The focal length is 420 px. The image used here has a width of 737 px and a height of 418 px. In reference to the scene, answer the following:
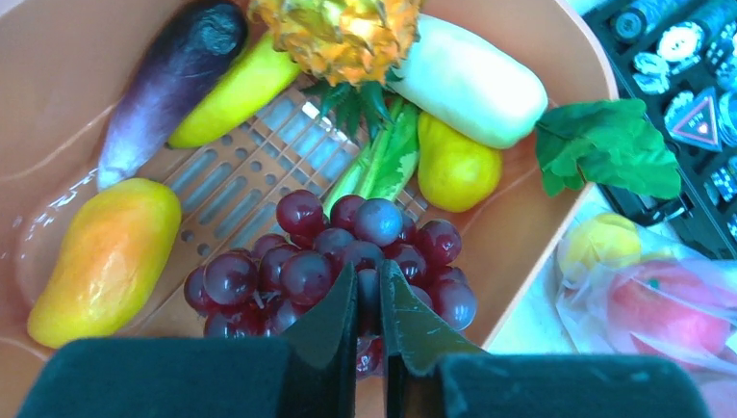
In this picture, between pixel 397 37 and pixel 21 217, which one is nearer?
pixel 397 37

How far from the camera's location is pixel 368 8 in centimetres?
20.1

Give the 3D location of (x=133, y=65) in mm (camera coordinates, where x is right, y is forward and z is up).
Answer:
(-150, 266, 91)

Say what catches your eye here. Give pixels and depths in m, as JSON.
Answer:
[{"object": "grapes", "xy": [307, 275], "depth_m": 0.147}, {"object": "orange basket", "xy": [45, 101], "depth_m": 0.230}]

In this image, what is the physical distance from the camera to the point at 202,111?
0.292m

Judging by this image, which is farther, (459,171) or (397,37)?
(459,171)

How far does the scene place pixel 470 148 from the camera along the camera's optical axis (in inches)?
12.43

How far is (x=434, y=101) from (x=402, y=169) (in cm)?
6.9

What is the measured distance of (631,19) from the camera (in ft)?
1.457

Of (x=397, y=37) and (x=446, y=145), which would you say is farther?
(x=446, y=145)

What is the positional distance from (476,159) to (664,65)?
1.022ft

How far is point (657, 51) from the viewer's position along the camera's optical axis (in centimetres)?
47.0

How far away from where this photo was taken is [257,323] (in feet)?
0.530

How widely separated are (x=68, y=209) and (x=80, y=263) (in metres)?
0.071

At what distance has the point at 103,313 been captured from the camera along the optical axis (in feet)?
0.839

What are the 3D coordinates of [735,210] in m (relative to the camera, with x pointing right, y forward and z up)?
(0.410, 0.455, -0.002)

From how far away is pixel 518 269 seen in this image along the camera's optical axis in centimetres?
24.4

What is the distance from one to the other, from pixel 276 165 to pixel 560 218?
0.727 feet
